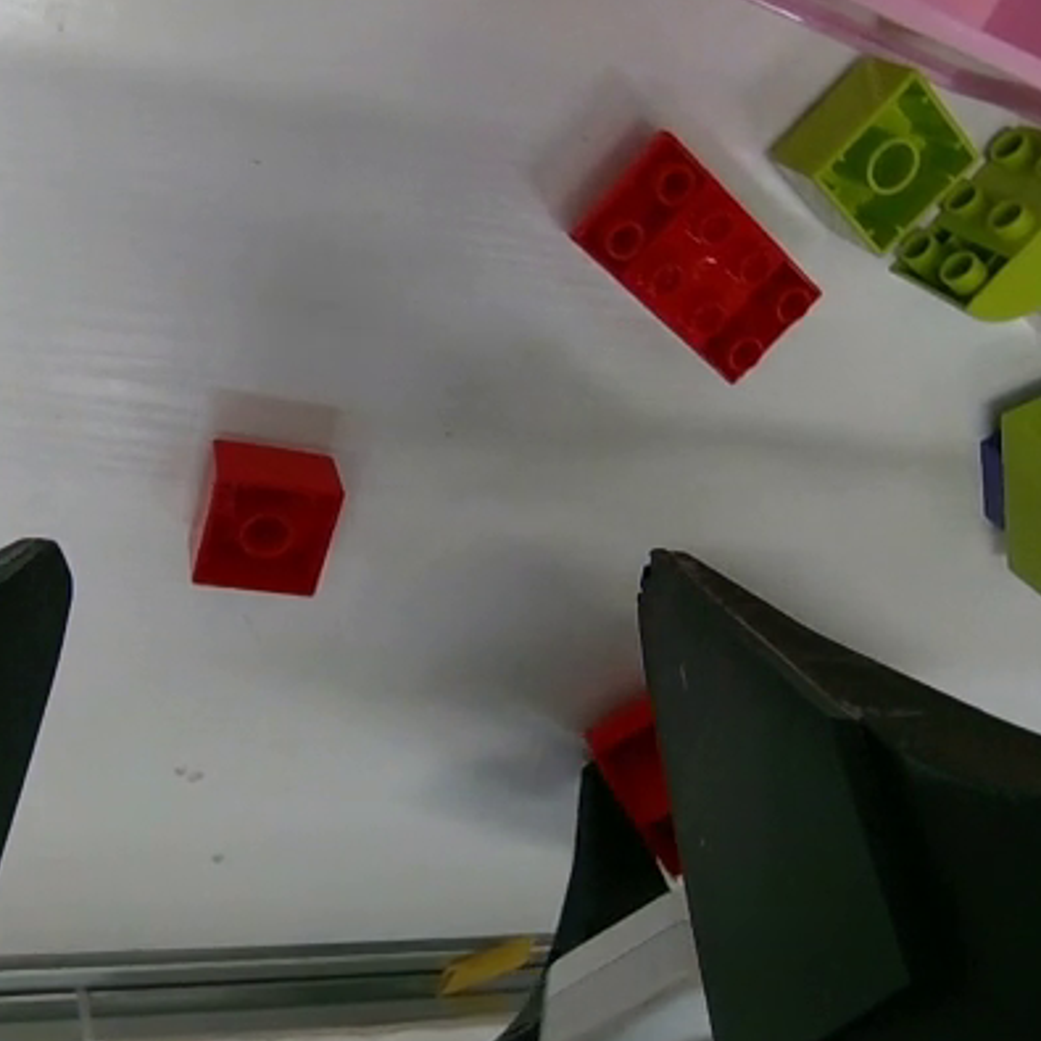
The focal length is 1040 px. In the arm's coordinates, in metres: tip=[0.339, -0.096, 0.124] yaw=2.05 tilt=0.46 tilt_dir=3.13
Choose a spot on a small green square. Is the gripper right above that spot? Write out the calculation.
Small green square: pixel (876, 151)
Spot straight below the gripper: (252, 310)
Error right in the image ≈ 0.143 m
Error up in the image ≈ 0.036 m
Image right, in the arm's axes = (cos(yaw), sin(yaw)) = (cos(2.05), sin(2.05)) = (-0.461, 0.887)
Image up, in the arm's axes = (-sin(yaw), cos(yaw)) = (-0.887, -0.461)
Move = error right × image right + error up × image up = 0.143 × (-0.461, 0.887) + 0.036 × (-0.887, -0.461) = (-0.098, 0.110) m
Target = tip + move = (0.339, -0.096) + (-0.098, 0.110) = (0.241, 0.014) m
Length of the move = √((-0.098)² + 0.110²) = 0.147 m
Lined up (within 0.02 m)? 0.147 ≥ 0.02, so no
